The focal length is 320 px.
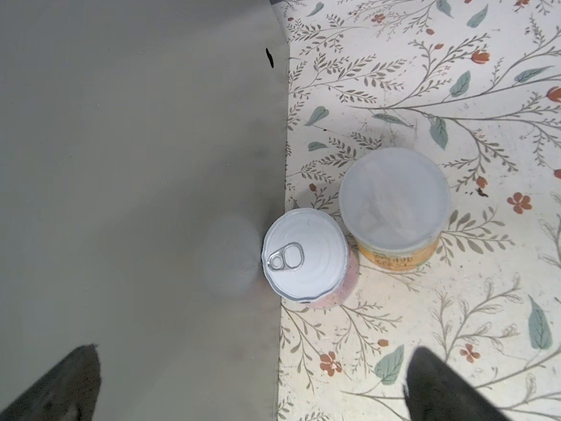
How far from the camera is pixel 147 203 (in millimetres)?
162

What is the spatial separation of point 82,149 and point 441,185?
224 millimetres

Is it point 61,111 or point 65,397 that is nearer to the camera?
point 65,397

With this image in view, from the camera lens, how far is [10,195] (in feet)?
0.326

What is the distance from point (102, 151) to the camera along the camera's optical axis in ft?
0.443

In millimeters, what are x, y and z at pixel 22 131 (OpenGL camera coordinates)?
(-89, 26, -103)

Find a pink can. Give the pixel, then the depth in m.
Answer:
(302, 254), 0.280 m

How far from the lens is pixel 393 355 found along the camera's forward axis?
0.292 m

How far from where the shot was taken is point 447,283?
0.295m

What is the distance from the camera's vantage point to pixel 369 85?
0.379 meters

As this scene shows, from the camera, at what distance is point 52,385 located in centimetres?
7.9

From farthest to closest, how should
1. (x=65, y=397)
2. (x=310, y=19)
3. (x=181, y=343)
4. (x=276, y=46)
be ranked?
(x=310, y=19) > (x=276, y=46) > (x=181, y=343) > (x=65, y=397)

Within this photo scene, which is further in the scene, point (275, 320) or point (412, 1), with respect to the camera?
point (412, 1)

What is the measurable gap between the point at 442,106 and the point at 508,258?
0.149 metres

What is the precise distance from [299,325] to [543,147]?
26.4 centimetres

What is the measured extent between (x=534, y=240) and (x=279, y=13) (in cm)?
40.7

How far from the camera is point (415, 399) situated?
10.9 cm

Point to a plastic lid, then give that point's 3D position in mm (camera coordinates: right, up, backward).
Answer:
(395,199), at (82, 9, -244)

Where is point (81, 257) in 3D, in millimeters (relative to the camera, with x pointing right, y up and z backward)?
(-80, -17, -124)
